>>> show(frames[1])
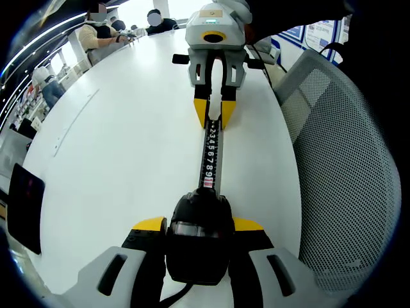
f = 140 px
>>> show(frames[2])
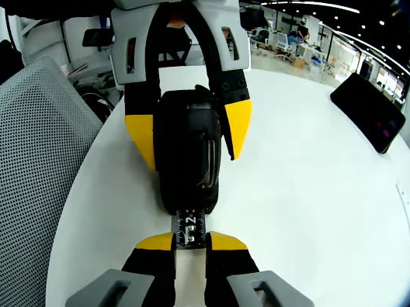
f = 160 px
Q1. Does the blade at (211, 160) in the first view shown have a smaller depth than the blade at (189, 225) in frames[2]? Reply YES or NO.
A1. NO.

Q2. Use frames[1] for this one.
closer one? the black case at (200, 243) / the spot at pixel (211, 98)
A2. The black case at (200, 243).

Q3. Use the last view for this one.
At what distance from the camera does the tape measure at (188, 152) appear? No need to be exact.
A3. 0.10 m.

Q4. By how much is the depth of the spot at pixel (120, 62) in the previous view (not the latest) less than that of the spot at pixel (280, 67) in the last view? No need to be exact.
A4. 2.36 m.

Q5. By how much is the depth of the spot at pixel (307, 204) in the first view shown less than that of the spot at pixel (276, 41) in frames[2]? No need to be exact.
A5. 3.20 m.

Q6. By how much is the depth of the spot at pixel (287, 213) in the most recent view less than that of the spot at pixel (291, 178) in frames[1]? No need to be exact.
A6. 0.03 m.

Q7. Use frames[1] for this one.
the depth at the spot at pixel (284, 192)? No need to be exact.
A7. 0.17 m.

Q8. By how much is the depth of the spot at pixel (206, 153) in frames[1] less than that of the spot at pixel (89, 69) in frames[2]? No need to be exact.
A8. 0.63 m.

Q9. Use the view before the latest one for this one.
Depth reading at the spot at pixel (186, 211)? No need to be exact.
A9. 0.08 m.

